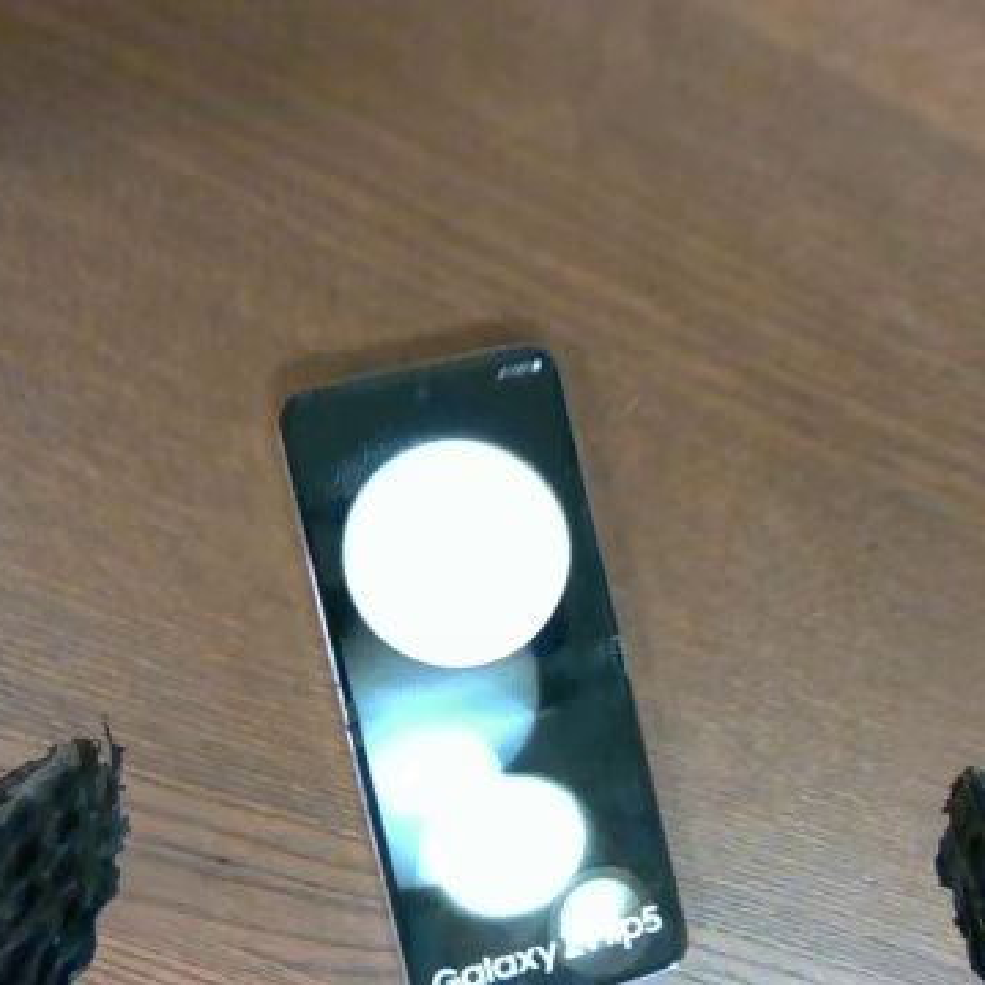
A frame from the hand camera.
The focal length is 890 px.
gripper advance to level with the phone at 455,570 - 122 mm
the phone at 455,570 left-right offset - Left: 24 mm
